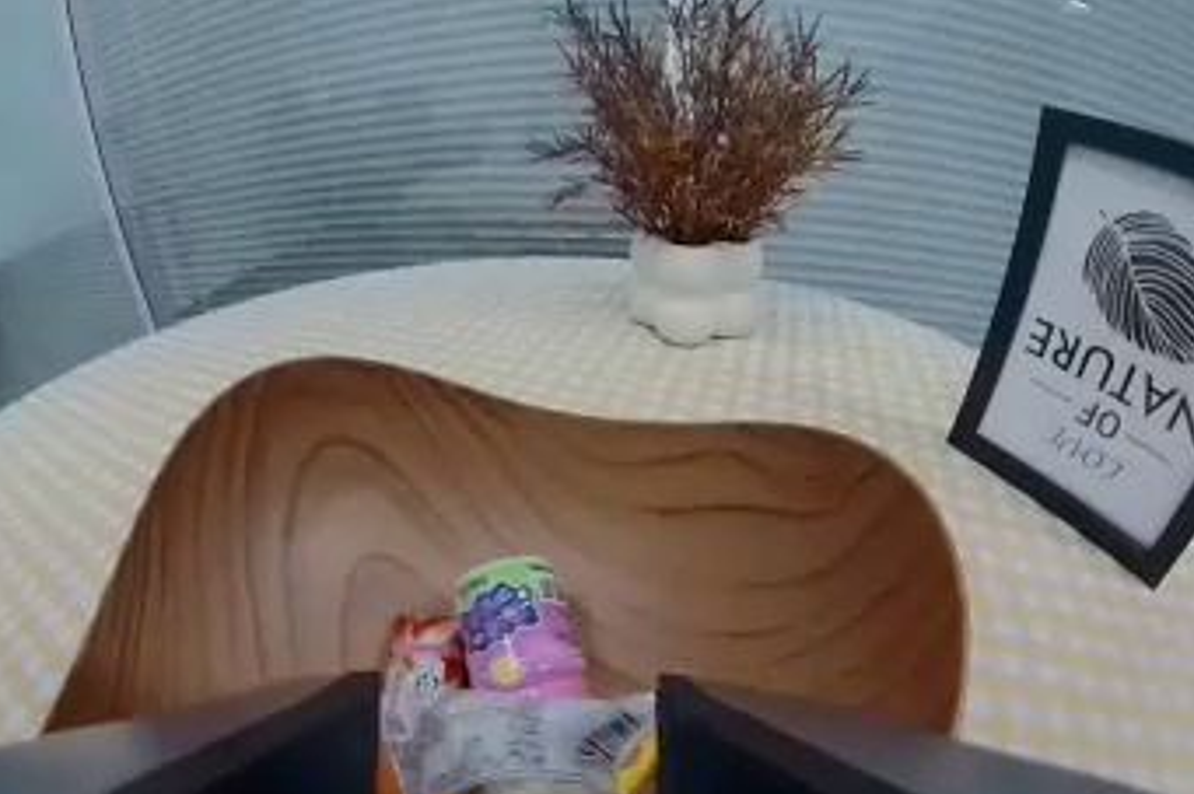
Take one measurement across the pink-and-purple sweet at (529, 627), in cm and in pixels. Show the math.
Real size ≈ 3.7 cm
Opposite edges: (456, 627), (572, 627)
Size in the image = 572 - 456 = 116 px
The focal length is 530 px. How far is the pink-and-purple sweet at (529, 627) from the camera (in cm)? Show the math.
Distance = focal length * real size / size in the image = 530 * 3.7 / 116 = 16.9 cm
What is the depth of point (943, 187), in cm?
54.4
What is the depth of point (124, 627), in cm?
14.0
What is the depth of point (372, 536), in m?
0.209
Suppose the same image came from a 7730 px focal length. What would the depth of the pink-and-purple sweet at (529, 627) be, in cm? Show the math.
Distance = focal length * real size / size in the image = 7730 * 3.7 / 116 = 246.6 cm
